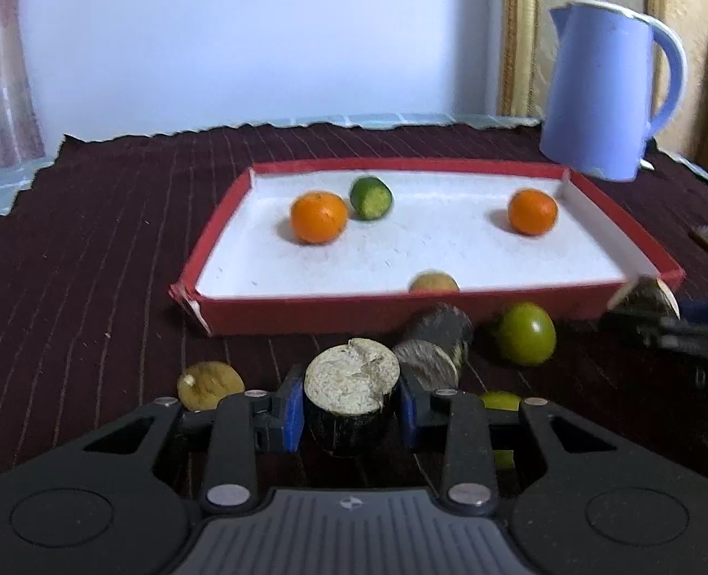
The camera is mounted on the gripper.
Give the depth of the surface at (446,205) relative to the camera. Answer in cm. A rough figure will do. 35 centimetres
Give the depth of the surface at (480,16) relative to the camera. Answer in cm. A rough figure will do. 72 centimetres
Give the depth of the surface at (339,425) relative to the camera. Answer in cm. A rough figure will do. 12 centimetres
